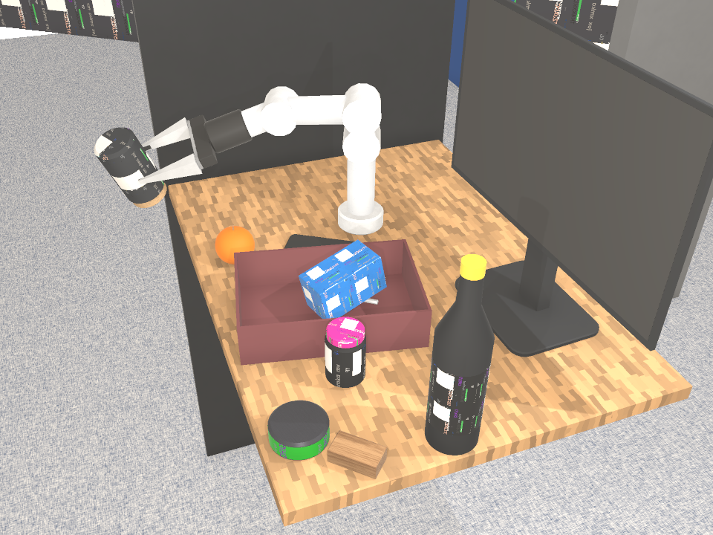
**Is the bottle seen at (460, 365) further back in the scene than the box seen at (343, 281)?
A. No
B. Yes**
A

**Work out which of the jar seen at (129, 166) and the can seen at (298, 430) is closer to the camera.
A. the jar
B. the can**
B

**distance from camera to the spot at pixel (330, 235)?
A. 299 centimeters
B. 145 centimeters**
B

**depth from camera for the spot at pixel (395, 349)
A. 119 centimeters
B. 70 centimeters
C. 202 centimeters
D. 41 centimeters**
A

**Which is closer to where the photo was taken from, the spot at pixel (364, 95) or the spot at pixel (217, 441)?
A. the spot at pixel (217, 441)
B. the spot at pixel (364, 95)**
B

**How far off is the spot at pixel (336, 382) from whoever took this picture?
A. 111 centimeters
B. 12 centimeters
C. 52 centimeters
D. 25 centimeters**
A

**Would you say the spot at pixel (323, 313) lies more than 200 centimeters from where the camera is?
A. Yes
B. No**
B

